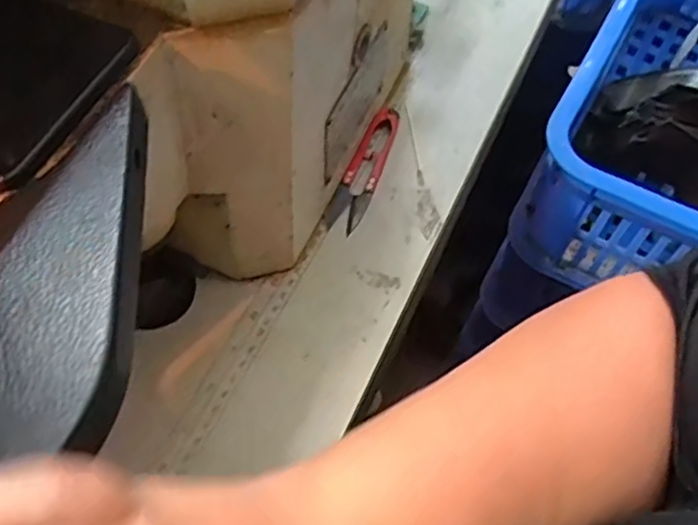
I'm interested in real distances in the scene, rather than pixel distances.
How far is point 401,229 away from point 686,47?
0.481 metres

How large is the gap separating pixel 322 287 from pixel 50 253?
0.723 ft

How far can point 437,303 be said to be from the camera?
1.201 m

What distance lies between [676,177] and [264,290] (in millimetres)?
416

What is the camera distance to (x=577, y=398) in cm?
25.5

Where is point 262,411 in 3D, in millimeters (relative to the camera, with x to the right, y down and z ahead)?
(-49, 84, 386)

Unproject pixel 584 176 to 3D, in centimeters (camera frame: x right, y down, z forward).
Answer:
(17.7, -6.5, 51.4)

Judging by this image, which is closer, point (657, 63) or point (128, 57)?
point (128, 57)

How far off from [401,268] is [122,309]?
235 millimetres

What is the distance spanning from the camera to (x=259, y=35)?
28.0cm

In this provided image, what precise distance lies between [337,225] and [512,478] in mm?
242

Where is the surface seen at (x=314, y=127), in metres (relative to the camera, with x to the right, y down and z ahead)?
(-0.018, -0.073, 0.370)

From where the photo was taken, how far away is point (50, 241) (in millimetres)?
221

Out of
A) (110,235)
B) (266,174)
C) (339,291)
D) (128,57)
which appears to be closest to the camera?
(110,235)

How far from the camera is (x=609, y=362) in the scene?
0.875ft

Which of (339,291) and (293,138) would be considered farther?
(339,291)

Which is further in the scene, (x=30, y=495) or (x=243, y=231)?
(x=243, y=231)

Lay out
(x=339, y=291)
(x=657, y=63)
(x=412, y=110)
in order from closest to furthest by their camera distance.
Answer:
1. (x=339, y=291)
2. (x=412, y=110)
3. (x=657, y=63)

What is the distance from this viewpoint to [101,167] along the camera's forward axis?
234 millimetres

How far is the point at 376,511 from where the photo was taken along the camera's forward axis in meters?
0.210

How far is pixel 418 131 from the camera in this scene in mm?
488

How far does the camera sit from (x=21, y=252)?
22.0cm

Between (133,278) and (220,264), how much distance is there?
0.596 feet
